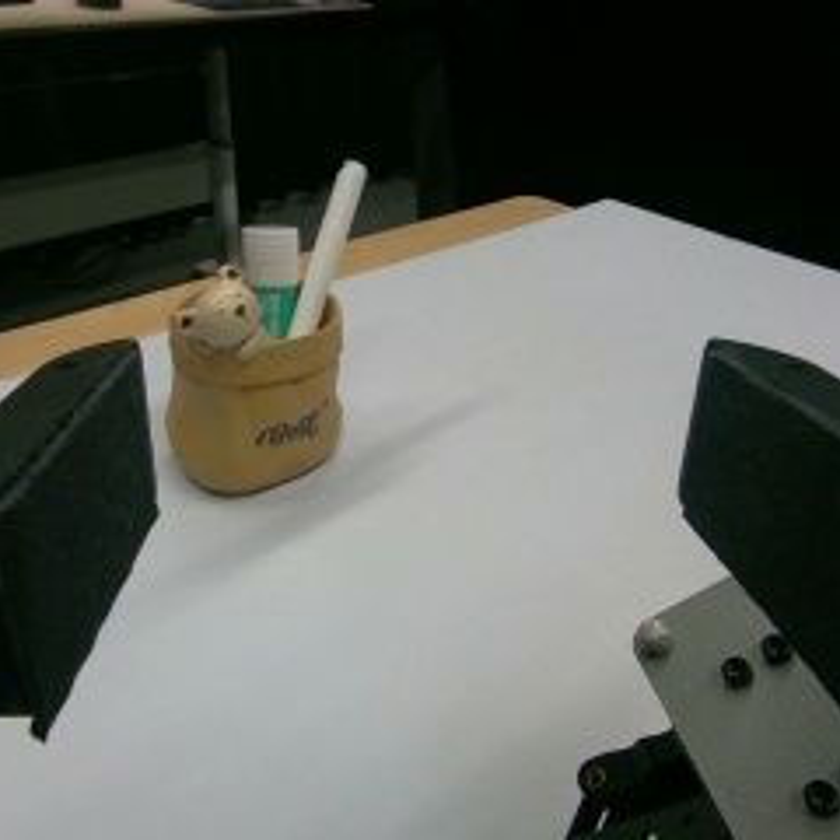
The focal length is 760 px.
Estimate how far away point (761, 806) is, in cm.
11.1
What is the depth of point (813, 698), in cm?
11.3
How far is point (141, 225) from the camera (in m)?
2.333
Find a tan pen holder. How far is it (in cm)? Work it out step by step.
Pixel: (250, 411)
Edges: (173, 395), (334, 395)
Apparent size = 334 − 173 = 161 px
Actual size ≈ 7.3 cm
Depth = focal length × actual size ÷ apparent size = 760 × 7.3 ÷ 161 = 34.5 cm
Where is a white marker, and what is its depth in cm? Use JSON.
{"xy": [334, 232], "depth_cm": 35.0}
